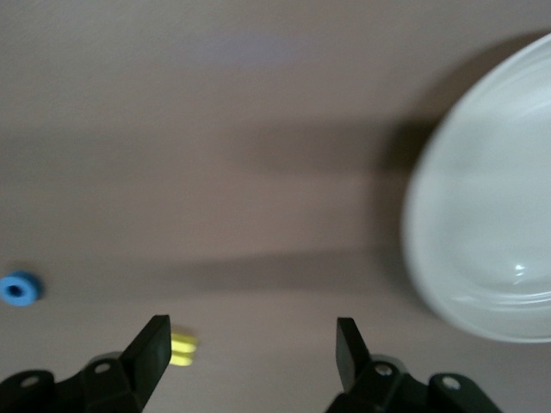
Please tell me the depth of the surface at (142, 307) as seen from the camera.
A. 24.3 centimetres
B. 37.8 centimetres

A

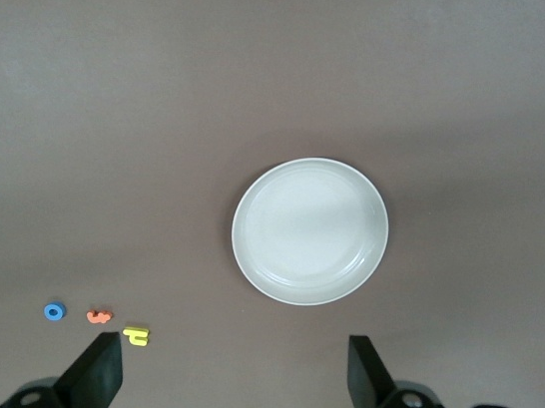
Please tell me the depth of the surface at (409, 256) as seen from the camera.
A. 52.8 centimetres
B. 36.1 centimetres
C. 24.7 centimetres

A

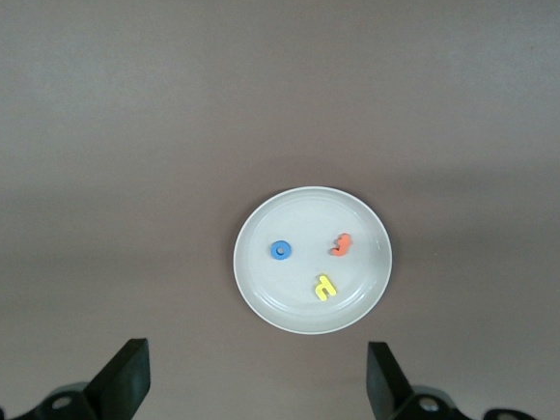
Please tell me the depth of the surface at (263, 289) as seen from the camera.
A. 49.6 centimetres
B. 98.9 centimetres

A

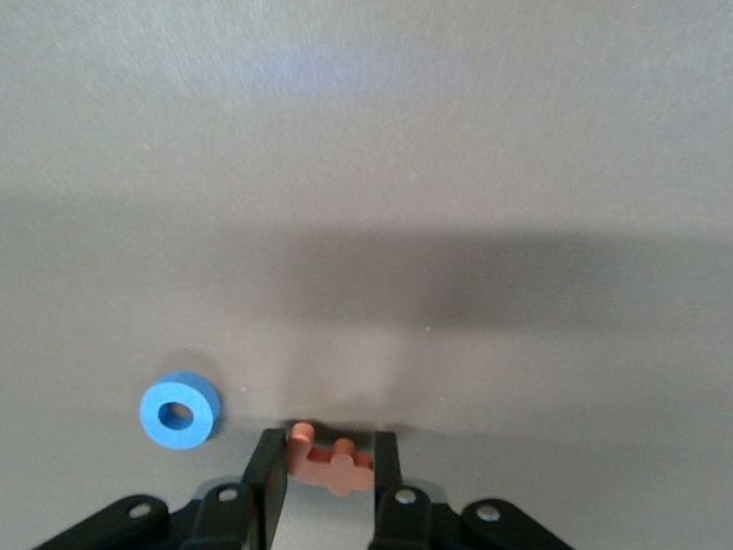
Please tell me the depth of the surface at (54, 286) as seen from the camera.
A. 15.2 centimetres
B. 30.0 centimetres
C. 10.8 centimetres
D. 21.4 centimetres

A

